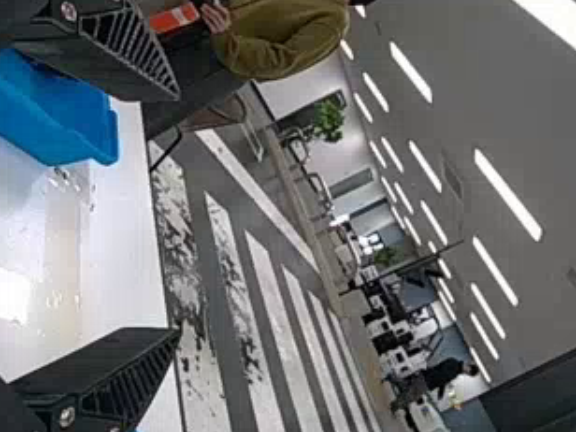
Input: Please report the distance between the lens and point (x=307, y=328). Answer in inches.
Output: 179.6 inches
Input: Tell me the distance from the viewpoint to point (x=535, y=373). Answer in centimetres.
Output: 134.1 centimetres
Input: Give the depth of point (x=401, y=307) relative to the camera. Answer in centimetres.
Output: 932.4 centimetres
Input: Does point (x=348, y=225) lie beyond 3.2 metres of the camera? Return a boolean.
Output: true
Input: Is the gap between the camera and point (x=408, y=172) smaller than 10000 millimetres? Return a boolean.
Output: true
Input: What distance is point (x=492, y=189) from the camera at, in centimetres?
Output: 478.9 centimetres
